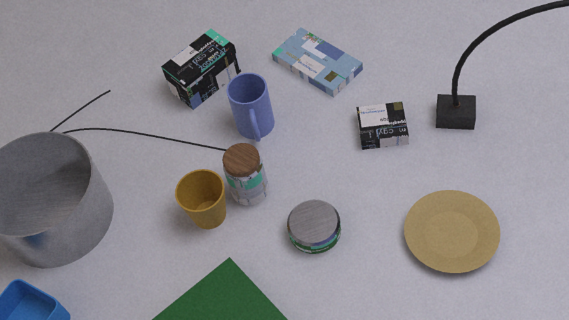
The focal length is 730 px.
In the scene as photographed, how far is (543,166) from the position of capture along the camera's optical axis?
1196 mm

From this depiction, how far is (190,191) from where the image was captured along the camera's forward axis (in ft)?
3.931

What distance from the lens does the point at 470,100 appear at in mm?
1247

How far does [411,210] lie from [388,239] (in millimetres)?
59

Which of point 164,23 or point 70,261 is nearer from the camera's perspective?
point 70,261

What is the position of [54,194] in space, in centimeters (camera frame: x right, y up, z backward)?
(-40.4, -6.1, -127.9)

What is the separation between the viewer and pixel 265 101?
1.239 meters

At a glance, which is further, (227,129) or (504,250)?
(227,129)

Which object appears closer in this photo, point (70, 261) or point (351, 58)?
point (70, 261)

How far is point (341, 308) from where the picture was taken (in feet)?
3.609

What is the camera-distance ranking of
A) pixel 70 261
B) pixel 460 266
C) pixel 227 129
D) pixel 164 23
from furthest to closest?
pixel 164 23, pixel 227 129, pixel 70 261, pixel 460 266

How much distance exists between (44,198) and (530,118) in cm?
85.9

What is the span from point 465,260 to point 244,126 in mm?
438

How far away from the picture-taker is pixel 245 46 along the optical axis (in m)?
1.429

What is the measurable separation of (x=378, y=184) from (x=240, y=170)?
9.46 inches

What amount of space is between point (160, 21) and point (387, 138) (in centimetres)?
56.4

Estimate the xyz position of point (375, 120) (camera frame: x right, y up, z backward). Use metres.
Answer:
(0.157, 0.069, -1.255)

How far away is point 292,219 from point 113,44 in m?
0.582

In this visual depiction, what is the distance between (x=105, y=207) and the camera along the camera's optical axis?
121.1 cm

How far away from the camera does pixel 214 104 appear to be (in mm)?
1356

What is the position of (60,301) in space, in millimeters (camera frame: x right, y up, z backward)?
(-359, -228, -1164)

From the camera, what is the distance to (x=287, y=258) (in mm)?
1159

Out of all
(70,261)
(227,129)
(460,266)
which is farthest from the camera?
(227,129)
